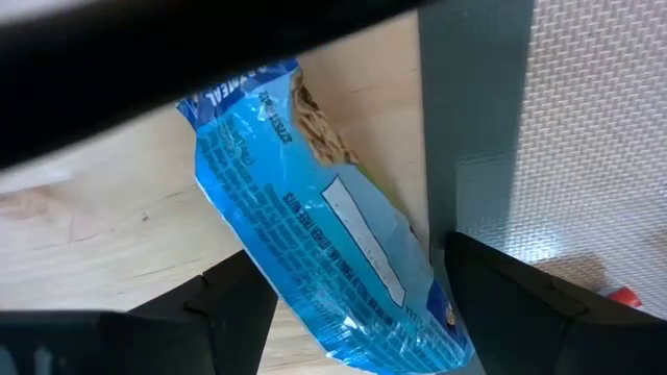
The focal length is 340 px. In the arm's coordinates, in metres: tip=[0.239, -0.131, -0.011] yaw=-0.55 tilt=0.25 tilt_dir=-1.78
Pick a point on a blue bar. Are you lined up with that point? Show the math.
Blue bar: at (324, 234)
Going straight down, the gripper lands at: (367, 249)
Error right in the picture ~ -0.014 m
Error up in the picture ~ 0.025 m
Picture right, in the arm's axes = (cos(yaw), sin(yaw)) = (cos(-0.55), sin(-0.55)) = (0.853, -0.523)
Picture up, in the arm's axes = (-sin(yaw), cos(yaw)) = (0.523, 0.853)
Move = error right * picture right + error up * picture up = -0.014 * (0.853, -0.523) + 0.025 * (0.523, 0.853) = (0.001, 0.029) m
New position = tip + move = (0.239, -0.131) + (0.001, 0.029) = (0.240, -0.102) m
Length of the move = sqrt(0.001**2 + 0.029**2) = 0.029 m
Lined up (within 0.02 m)? 0.029 >= 0.02, so no
